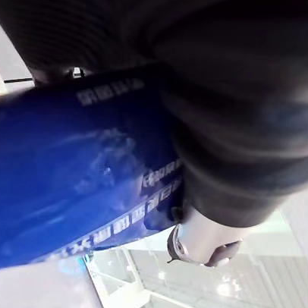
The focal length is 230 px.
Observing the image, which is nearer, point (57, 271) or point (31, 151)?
point (31, 151)

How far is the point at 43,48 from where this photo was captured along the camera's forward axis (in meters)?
0.070

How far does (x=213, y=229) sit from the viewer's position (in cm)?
8.9

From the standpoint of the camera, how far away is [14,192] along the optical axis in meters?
0.058

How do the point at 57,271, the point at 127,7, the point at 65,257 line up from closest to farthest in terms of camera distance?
the point at 127,7
the point at 65,257
the point at 57,271

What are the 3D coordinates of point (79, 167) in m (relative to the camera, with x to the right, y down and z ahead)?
(-0.022, 0.004, 0.065)

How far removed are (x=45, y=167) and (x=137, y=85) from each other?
0.036 metres

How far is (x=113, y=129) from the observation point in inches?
2.65

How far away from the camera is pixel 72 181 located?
64 mm

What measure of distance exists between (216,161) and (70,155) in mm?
42

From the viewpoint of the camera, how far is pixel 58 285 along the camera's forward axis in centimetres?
33.8

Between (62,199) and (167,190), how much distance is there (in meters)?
0.039

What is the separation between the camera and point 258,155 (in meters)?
0.063

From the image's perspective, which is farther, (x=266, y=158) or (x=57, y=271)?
(x=57, y=271)

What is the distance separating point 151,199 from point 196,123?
34 millimetres

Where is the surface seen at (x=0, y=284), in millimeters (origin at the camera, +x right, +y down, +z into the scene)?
(-222, 188, 306)

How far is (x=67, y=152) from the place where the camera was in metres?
0.063

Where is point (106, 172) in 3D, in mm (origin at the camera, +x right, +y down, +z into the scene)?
(-14, 6, 69)

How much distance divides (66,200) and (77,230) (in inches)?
0.45

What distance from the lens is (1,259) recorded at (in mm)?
60

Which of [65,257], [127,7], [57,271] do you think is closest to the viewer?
[127,7]

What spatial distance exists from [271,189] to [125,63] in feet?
0.187

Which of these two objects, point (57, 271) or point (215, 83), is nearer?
point (215, 83)
